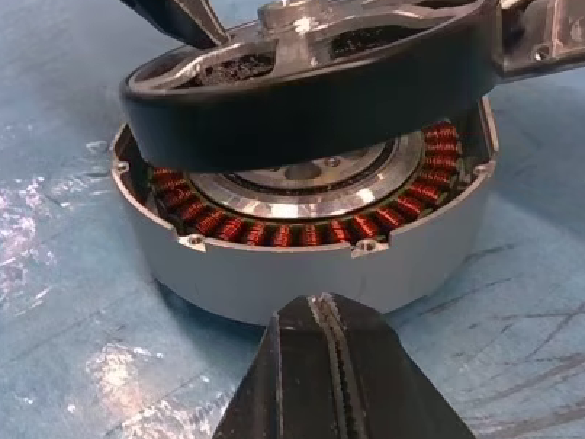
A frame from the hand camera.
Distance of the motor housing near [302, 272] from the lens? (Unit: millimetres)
Somewhere near 112 mm.
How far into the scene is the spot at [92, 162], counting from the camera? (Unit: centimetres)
19.7 cm, roughly.
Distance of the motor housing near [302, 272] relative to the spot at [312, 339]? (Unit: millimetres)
Somewhere around 34 mm.
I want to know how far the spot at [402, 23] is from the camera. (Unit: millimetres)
About 120 mm from the camera.
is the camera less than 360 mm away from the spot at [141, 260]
Yes
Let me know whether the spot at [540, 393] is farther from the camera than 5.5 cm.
Yes
